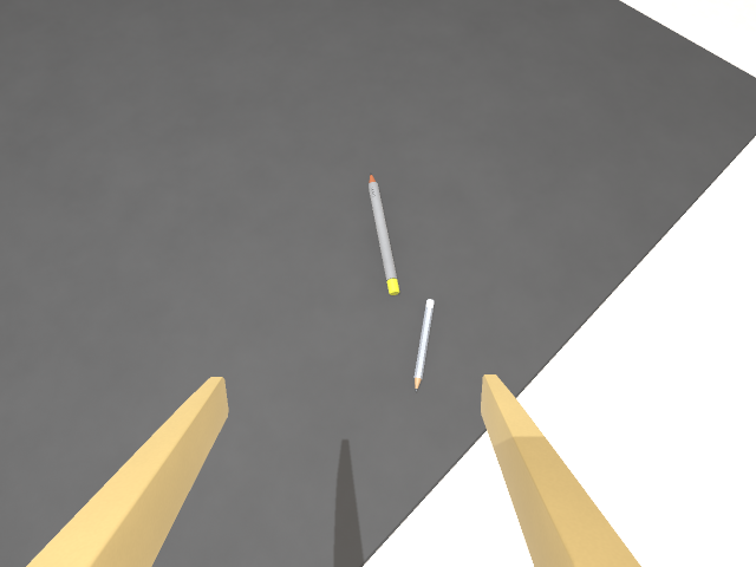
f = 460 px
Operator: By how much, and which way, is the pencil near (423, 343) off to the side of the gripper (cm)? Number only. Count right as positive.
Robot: +4.9
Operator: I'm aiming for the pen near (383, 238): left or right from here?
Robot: right
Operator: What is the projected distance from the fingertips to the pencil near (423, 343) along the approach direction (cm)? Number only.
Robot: 22.3
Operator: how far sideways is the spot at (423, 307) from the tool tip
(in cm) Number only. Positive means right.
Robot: +5.1
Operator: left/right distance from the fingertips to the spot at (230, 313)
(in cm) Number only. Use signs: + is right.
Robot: -12.8
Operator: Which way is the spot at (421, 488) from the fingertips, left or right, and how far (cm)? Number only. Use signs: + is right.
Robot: +4.3
